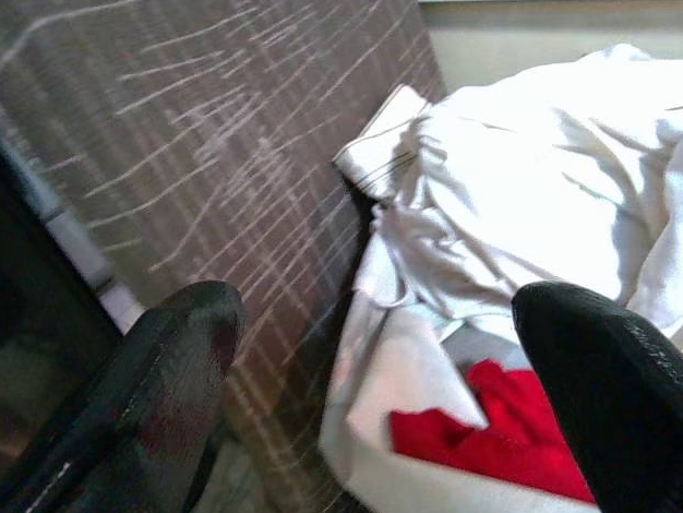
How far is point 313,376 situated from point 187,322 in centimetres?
26.3

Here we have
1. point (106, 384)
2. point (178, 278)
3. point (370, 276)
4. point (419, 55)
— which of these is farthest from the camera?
point (419, 55)

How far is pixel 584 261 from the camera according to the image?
0.241 meters

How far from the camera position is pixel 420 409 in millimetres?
247

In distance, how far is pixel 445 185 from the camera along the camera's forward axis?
25.9 centimetres

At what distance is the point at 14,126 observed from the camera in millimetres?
205

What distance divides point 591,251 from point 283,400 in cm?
21.2

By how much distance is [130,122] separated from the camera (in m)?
0.220

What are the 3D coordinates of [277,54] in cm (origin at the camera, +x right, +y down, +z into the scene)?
(-4.4, -13.9, 30.4)

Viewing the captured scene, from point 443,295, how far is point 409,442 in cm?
10.0

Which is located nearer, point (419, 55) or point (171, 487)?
point (171, 487)

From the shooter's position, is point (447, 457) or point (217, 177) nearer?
point (447, 457)

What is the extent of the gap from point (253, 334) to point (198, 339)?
0.682ft

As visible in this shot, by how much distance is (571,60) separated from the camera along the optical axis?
1.304 feet

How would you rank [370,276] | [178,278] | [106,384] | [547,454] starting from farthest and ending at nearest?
[370,276]
[178,278]
[547,454]
[106,384]

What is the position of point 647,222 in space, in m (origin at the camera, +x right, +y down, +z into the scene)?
(0.158, -0.018, 0.227)

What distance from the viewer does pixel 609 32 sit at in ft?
1.216

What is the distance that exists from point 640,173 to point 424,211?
11.3 cm

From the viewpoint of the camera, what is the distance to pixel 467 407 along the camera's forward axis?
0.248 m

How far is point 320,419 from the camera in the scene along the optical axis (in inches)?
13.01

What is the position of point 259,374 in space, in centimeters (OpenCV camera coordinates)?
(-5.3, 7.6, 28.5)

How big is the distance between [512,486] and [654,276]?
0.407 feet

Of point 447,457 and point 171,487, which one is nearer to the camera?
point 171,487
